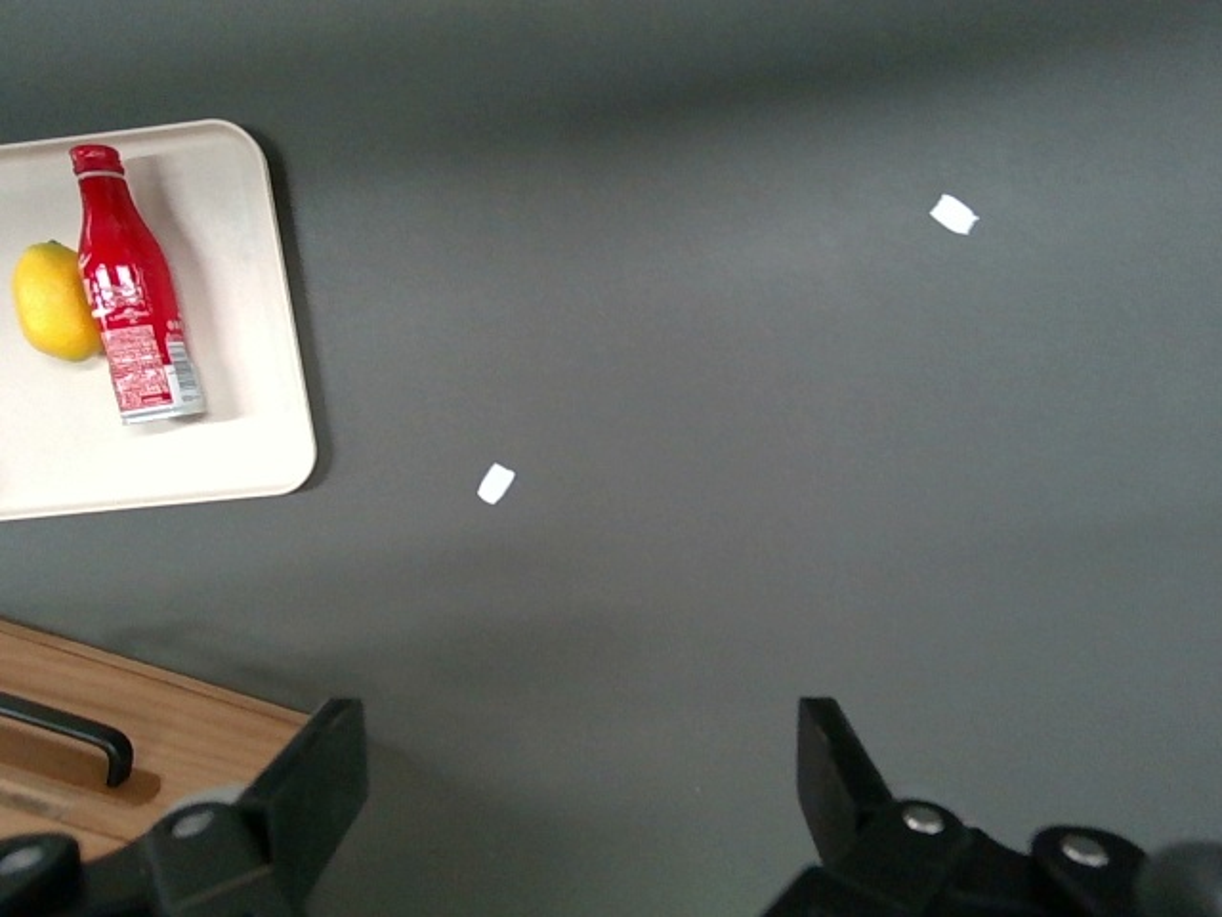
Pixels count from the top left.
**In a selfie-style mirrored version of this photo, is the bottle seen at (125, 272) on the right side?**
yes

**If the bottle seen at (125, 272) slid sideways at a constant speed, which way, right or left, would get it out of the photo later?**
right

